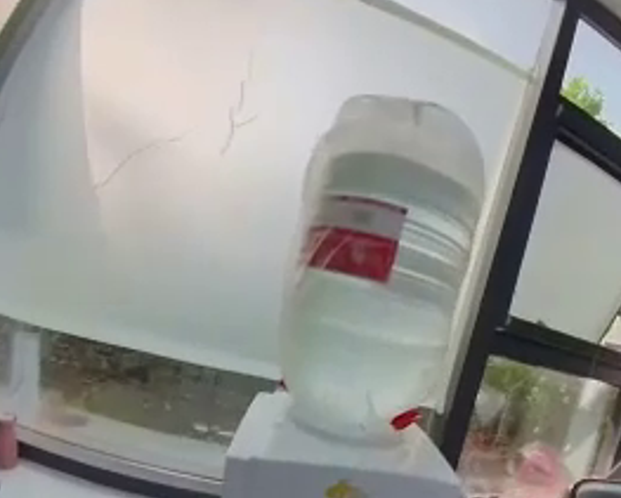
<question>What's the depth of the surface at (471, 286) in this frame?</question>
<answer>about 102.4 cm</answer>
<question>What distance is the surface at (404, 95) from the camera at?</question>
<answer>about 110.5 cm</answer>
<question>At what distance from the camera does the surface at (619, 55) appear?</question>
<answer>about 119.5 cm</answer>
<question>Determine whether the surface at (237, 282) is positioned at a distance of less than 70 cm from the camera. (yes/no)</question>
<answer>no</answer>
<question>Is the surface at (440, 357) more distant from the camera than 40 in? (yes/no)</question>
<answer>no</answer>
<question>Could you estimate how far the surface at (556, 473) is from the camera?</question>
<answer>about 105.8 cm</answer>
